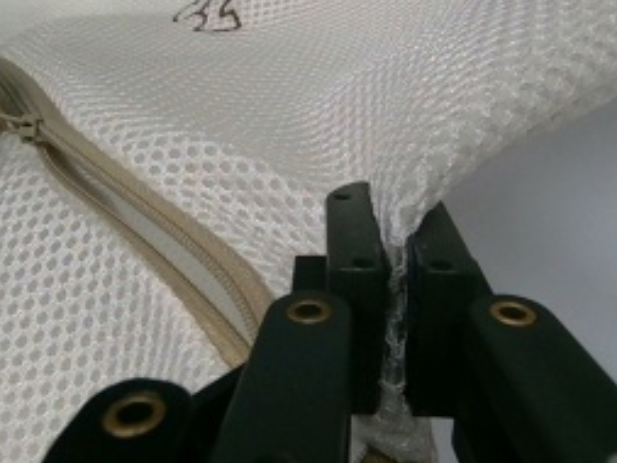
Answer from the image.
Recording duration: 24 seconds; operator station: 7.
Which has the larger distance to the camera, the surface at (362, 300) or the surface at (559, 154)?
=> the surface at (559, 154)
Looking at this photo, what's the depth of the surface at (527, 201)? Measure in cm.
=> 18.1 centimetres
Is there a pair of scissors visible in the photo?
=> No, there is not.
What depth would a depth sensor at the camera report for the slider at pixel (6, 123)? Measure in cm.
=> 14.9 centimetres
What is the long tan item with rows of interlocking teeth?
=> A zipper.
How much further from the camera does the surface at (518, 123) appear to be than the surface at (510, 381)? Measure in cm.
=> 3.8 centimetres
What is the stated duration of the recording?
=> The stated duration of the recording is 24 seconds.
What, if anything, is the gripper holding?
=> White mesh fabric.
